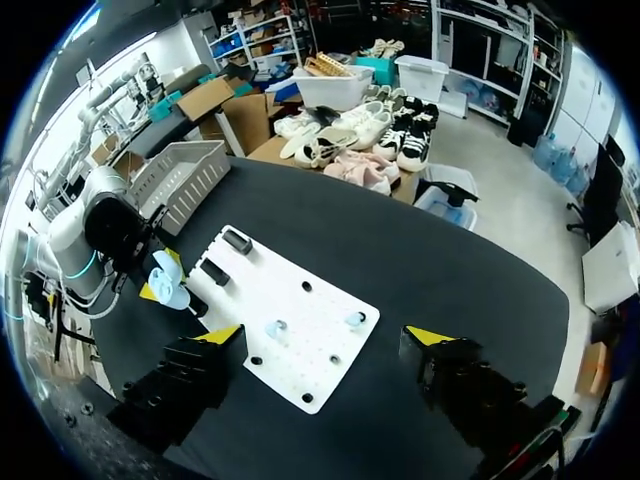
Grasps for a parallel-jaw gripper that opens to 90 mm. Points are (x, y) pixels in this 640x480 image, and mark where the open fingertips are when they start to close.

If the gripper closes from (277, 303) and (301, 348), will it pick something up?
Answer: No

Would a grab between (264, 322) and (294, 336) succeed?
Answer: Yes

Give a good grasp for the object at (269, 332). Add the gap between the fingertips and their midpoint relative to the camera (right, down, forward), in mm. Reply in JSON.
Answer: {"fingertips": [[268, 308], [289, 353]], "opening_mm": 67, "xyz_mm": [-58, 99, 246]}

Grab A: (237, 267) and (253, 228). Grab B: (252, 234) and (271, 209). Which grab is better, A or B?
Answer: A

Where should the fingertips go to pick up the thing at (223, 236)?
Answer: [[233, 256], [248, 234]]

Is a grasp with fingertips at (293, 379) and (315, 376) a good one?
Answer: No

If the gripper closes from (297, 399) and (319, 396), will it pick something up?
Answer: Yes

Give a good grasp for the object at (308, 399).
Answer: [[301, 407], [314, 387]]

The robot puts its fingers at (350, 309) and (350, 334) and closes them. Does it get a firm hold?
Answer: Yes

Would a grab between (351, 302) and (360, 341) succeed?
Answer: Yes

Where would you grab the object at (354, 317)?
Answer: [[352, 307], [355, 336]]

